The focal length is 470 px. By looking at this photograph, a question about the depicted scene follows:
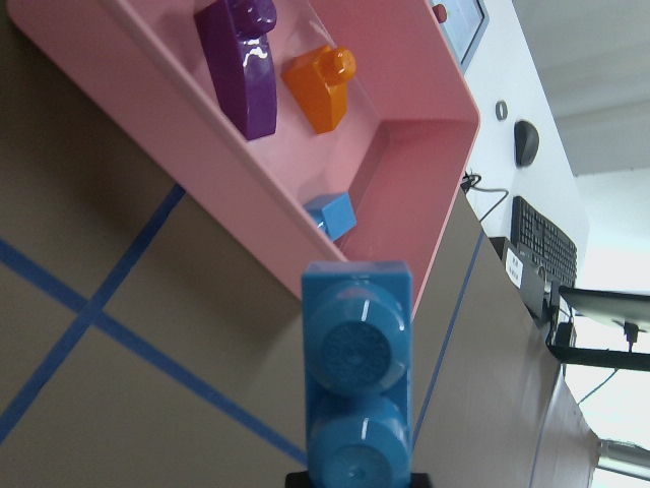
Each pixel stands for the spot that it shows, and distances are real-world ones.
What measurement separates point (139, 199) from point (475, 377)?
0.539 metres

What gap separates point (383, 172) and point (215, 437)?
30.1 cm

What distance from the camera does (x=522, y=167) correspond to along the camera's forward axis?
3.654ft

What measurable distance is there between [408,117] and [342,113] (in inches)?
3.98

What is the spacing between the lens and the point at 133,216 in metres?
0.308

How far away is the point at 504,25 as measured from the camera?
42.16 inches

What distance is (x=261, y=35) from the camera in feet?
1.090

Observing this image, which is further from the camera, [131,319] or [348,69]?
[348,69]

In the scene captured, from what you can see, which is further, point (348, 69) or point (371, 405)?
point (348, 69)

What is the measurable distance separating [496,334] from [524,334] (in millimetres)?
120

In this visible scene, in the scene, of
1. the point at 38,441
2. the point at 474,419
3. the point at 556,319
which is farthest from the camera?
the point at 556,319

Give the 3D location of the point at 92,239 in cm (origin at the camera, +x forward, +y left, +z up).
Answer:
(28.8, 14.2, 0.5)

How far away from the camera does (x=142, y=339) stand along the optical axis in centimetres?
31.0

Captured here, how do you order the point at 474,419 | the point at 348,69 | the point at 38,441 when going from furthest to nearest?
the point at 474,419
the point at 348,69
the point at 38,441

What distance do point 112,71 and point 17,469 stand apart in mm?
220

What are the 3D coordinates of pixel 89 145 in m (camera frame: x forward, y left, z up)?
(0.288, 0.144, 0.062)

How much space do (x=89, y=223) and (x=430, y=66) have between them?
32.5 centimetres

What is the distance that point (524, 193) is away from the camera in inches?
44.25

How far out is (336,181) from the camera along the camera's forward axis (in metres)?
0.456

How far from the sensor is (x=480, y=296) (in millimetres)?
694

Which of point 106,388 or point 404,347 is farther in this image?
point 106,388

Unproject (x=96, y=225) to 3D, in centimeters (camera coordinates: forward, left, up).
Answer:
(29.0, 14.0, 1.3)

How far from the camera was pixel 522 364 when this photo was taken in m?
0.808
